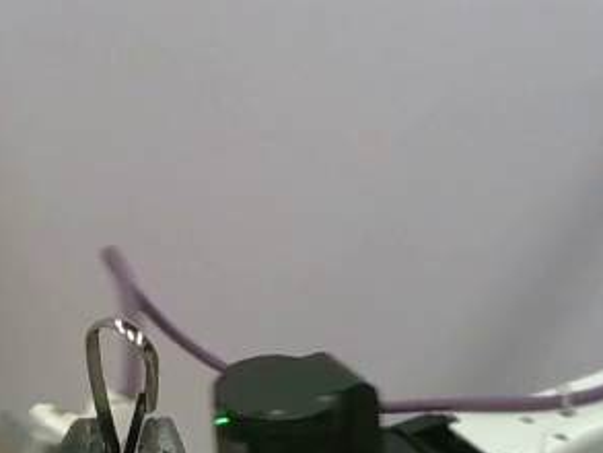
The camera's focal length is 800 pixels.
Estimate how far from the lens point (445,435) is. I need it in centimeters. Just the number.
40.3

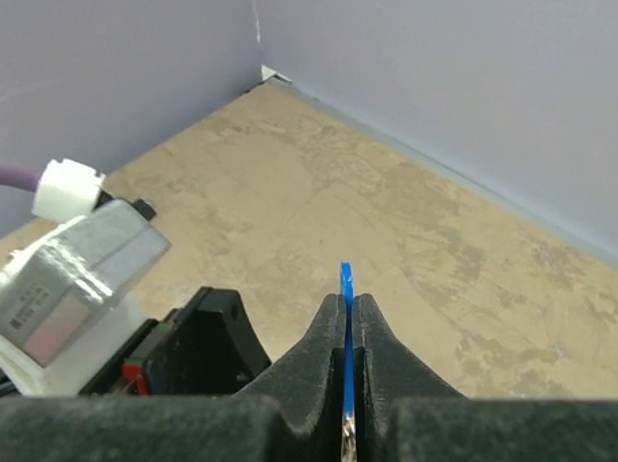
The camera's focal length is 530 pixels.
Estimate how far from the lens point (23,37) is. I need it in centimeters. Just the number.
59.7

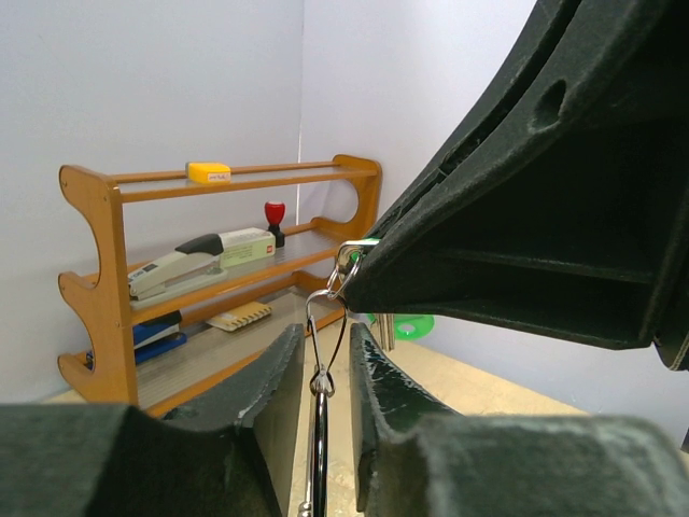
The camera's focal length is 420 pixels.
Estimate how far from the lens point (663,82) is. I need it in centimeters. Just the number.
6.5

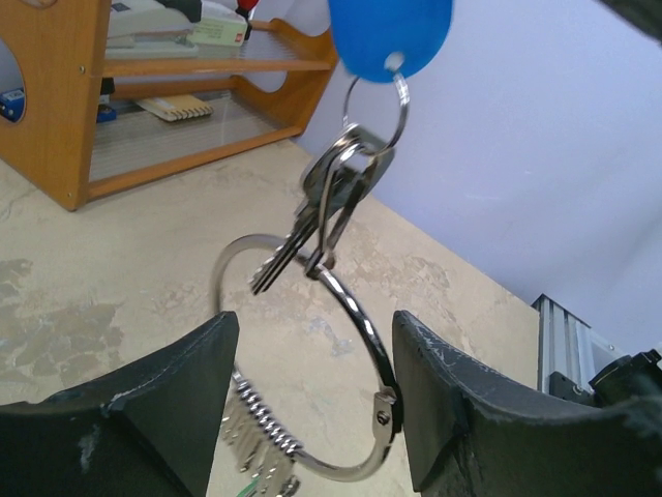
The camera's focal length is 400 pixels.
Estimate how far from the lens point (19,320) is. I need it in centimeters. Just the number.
31.8

